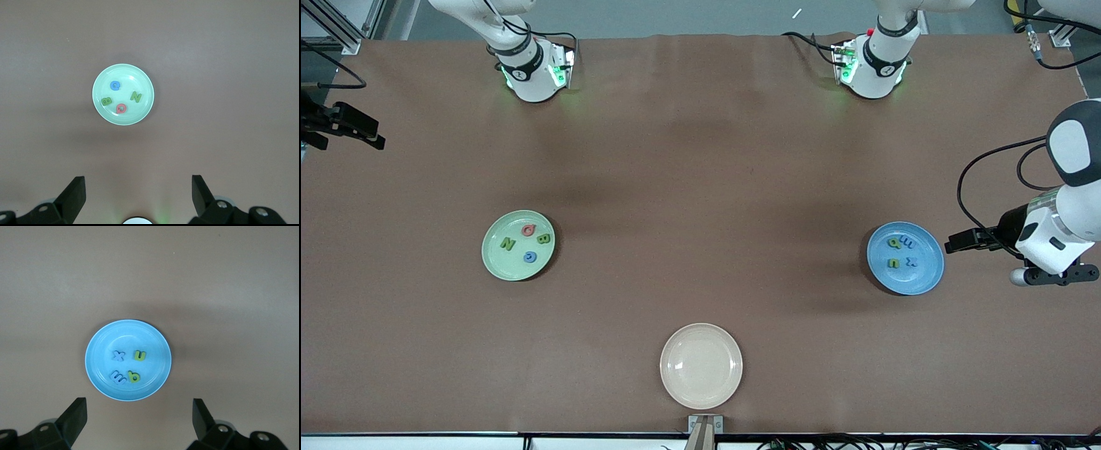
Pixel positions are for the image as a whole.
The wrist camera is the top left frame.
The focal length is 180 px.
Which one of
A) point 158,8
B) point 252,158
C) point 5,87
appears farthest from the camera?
point 252,158

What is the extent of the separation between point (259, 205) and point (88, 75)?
0.80 meters

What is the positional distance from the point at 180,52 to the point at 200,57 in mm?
64

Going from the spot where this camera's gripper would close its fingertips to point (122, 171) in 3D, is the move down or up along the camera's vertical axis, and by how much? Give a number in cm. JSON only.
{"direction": "down", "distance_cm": 15.4}

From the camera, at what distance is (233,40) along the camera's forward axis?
57.7cm

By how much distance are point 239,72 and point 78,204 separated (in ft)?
2.02

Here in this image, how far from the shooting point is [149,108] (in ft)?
1.94

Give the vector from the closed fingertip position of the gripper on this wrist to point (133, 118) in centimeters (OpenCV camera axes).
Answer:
(-4.5, -4.0, 44.5)

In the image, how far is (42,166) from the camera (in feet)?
2.14

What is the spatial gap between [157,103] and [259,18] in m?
0.42

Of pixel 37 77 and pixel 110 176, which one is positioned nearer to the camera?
pixel 37 77

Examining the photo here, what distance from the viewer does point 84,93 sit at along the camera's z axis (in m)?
0.60

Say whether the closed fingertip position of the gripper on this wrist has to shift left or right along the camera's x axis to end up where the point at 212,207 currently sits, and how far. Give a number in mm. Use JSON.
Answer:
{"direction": "right", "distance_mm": 46}

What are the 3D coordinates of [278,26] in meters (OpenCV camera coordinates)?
(0.406, -0.277, 0.569)

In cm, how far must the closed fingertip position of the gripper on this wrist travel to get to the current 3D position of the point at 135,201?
59.5

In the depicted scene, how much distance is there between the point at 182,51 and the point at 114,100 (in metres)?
0.28

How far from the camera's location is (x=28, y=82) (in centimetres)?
59.3

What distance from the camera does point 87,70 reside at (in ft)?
1.93

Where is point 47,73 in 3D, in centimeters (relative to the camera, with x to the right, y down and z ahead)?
(-33.7, -12.8, 58.9)

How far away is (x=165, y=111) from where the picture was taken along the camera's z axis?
2.033 feet

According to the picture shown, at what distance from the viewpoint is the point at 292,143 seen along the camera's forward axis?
0.65m

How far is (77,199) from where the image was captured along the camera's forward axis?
13.1 cm

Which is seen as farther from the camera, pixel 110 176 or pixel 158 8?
pixel 110 176

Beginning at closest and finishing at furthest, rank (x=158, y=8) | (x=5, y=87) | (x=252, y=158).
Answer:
(x=158, y=8) < (x=5, y=87) < (x=252, y=158)

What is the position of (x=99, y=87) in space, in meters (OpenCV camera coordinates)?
(-0.166, -0.083, 0.590)

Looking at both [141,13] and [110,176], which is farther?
[110,176]

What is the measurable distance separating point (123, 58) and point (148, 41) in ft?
0.31
